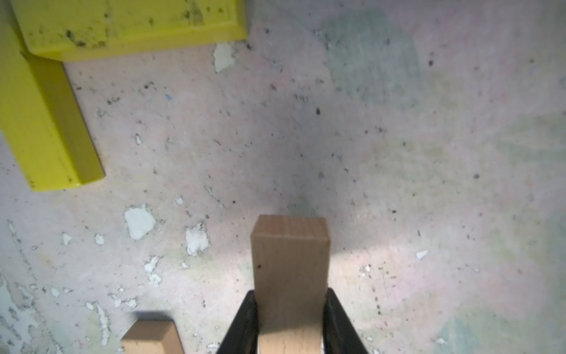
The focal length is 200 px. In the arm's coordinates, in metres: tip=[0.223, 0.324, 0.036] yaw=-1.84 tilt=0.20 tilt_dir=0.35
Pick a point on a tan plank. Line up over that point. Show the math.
Tan plank: pixel (290, 254)
Where the gripper would land: (286, 296)
Offset right in the picture ≈ 0.003 m
Offset up in the picture ≈ 0.031 m
Picture right, in the arm's axes = (cos(yaw), sin(yaw)) = (cos(-1.84), sin(-1.84)) = (-0.266, -0.964)
Picture up, in the arm's axes = (-sin(yaw), cos(yaw)) = (0.964, -0.266)
Move = offset right × picture right + offset up × picture up = 0.003 × (-0.266, -0.964) + 0.031 × (0.964, -0.266) = (0.029, -0.011) m
New position = tip + move = (0.223, 0.324) + (0.029, -0.011) = (0.252, 0.313) m
Distance to move = √(0.029² + (-0.011)²) = 0.031 m
Lined up before moving (within 0.02 m)? 0.031 ≥ 0.02, so no
